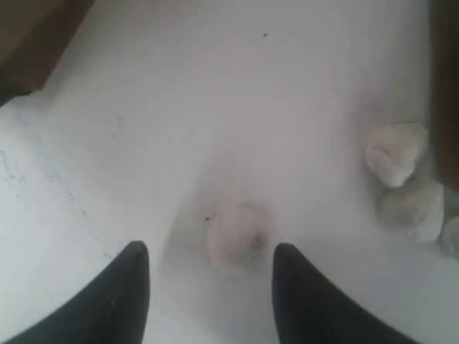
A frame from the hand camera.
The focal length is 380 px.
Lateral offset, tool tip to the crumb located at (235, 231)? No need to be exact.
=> 0.01 m to the right.
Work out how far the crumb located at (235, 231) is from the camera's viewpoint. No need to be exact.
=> 0.13 m.
